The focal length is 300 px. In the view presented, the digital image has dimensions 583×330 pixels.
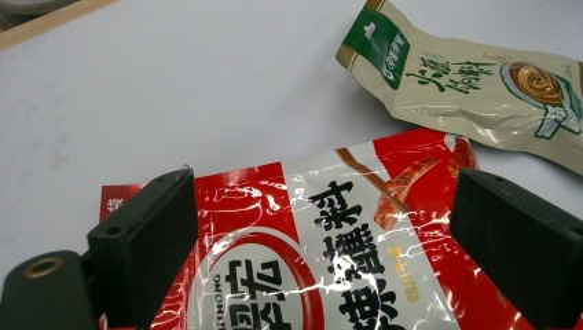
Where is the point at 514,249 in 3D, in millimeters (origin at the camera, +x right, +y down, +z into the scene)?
(54, 20, 72)

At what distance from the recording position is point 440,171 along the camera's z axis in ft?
0.522

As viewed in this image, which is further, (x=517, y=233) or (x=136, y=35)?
(x=136, y=35)

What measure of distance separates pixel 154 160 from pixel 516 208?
0.656 feet

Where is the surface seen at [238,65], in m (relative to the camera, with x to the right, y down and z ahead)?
(-0.046, -0.085, 0.255)

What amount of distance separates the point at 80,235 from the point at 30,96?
15.5 centimetres

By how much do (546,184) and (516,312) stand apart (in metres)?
0.092

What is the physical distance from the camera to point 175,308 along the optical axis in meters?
0.143

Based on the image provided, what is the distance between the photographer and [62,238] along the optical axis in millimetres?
177

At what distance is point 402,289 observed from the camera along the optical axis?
0.138m

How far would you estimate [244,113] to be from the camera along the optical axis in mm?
223

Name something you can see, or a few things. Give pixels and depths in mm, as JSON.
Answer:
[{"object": "red packet", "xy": [330, 268], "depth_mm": 150}]

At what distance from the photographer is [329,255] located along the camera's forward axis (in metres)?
0.154

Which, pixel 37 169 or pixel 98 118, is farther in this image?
pixel 98 118

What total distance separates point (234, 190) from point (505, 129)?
6.55 inches

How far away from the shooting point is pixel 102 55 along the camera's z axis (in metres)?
0.275

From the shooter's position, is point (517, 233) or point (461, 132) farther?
point (461, 132)

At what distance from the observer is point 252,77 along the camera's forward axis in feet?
0.803
